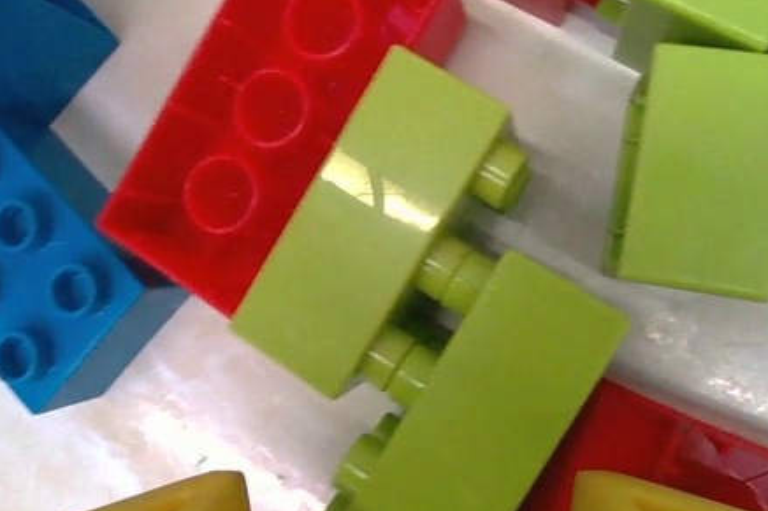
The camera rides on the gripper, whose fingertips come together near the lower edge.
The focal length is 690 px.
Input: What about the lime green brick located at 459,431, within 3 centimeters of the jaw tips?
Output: yes
